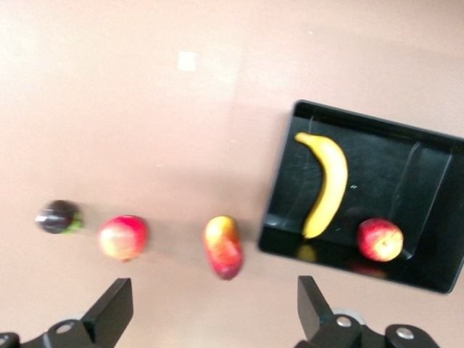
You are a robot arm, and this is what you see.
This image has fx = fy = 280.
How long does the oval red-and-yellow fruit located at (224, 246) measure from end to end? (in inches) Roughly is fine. approximately 5 in
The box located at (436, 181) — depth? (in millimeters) approximately 508 mm
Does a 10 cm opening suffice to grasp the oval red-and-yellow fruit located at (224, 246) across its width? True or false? true
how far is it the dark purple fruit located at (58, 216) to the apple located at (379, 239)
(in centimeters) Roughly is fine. approximately 57 cm
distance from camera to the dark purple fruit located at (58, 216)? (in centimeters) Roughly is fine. approximately 51 cm
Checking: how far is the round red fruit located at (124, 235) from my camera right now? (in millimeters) approximately 496 mm
